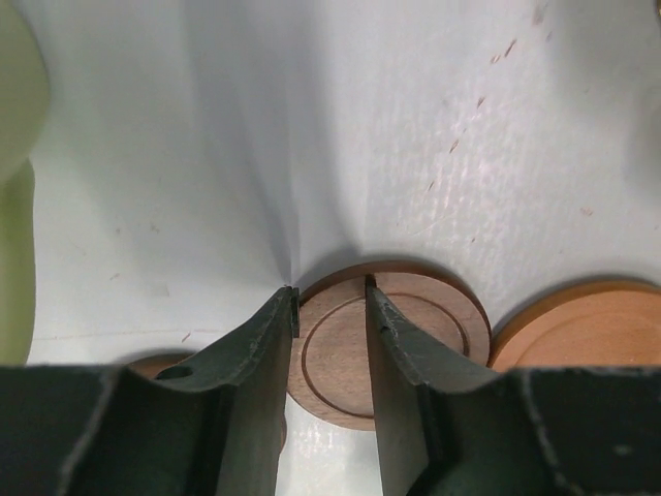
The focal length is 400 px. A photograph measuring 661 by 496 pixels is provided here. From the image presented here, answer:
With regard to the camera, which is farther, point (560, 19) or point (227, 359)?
point (560, 19)

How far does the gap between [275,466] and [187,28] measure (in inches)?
5.01

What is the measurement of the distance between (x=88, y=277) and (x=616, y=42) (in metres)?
0.20

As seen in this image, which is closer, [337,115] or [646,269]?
[337,115]

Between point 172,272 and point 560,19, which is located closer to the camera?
point 560,19

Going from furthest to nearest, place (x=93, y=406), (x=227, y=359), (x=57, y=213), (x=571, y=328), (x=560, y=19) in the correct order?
1. (x=571, y=328)
2. (x=57, y=213)
3. (x=560, y=19)
4. (x=227, y=359)
5. (x=93, y=406)

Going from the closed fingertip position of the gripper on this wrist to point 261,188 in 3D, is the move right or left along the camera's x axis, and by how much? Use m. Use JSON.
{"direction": "left", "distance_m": 0.023}

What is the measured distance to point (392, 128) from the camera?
13.1 centimetres

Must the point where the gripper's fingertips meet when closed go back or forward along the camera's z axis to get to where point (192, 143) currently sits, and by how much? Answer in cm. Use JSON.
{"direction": "back", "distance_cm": 1.8}

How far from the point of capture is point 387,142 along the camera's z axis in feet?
0.43

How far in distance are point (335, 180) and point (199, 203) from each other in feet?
0.16

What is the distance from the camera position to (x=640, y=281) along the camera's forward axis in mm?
162

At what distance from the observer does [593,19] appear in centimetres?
11.7

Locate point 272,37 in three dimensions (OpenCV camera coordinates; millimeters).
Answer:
(-18, -62, 117)

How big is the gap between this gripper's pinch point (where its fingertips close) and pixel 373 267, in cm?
2.1

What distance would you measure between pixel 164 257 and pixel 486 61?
5.08 inches

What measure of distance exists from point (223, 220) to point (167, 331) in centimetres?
5.9

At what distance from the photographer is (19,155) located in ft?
0.36

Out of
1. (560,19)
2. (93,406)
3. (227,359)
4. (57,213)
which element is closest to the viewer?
(93,406)

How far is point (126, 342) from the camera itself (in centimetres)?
17.1

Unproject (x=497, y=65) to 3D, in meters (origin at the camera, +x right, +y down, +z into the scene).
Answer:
(0.050, -0.057, 0.122)

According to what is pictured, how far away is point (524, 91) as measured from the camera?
0.13 m

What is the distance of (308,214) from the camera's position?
14.4 centimetres

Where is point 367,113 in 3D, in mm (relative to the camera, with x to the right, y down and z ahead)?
(11, -44, 128)

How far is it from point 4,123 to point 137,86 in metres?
0.04

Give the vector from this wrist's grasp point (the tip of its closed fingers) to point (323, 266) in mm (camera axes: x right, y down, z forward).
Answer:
(-2, -12, 6)

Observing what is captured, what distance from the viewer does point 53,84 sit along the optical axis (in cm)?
12.0
